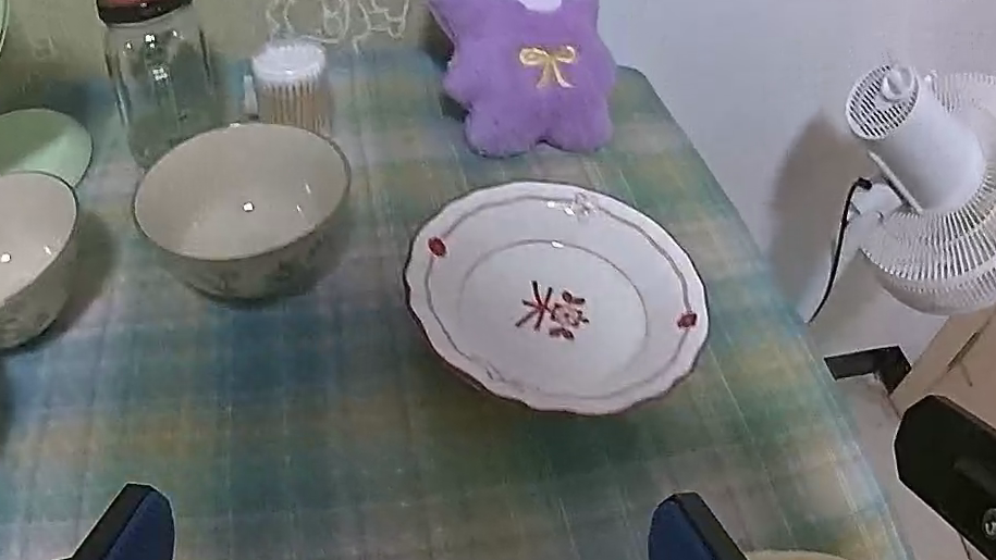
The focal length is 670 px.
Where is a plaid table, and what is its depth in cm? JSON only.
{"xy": [359, 531], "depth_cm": 30.7}
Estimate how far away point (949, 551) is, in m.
0.95
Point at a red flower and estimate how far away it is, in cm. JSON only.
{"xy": [544, 305], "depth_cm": 39.5}
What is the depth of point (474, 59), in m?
0.47
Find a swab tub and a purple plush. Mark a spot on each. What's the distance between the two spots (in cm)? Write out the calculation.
Swab tub: at (293, 82), depth ≈ 44.9 cm
Purple plush: at (528, 28), depth ≈ 45.3 cm
Gap in the image plane ≈ 17.4 cm
Depth gap = 45.3 - 44.9 = 0.4 cm
Total distance = √(gap in the image plane² + depth gap²) = √(17.4² + 0.4²) = 17.4 cm
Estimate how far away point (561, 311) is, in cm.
39.1
